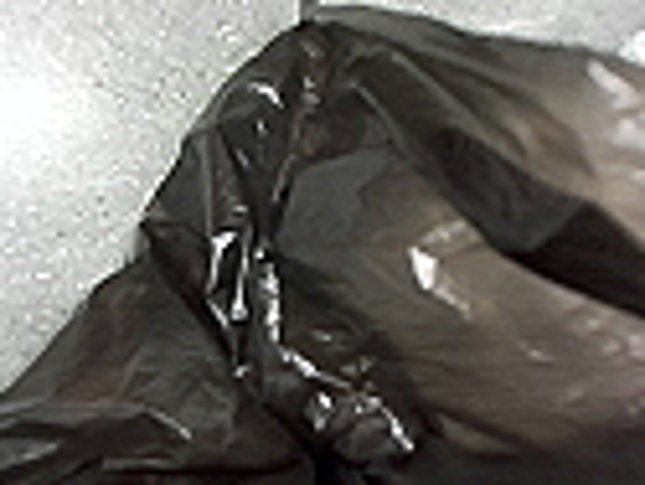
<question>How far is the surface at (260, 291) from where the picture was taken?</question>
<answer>around 14.3 centimetres</answer>
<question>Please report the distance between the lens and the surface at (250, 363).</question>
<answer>around 14.2 centimetres</answer>
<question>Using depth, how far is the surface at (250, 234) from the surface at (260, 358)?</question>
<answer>around 3.8 centimetres</answer>
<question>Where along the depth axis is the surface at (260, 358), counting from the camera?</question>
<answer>around 14.2 centimetres</answer>
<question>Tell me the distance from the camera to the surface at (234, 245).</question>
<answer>around 14.9 centimetres</answer>
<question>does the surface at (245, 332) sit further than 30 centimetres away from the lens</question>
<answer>no</answer>
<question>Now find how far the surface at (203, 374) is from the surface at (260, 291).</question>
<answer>around 3.0 centimetres</answer>
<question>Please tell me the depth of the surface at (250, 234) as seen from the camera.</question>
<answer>around 14.7 centimetres</answer>
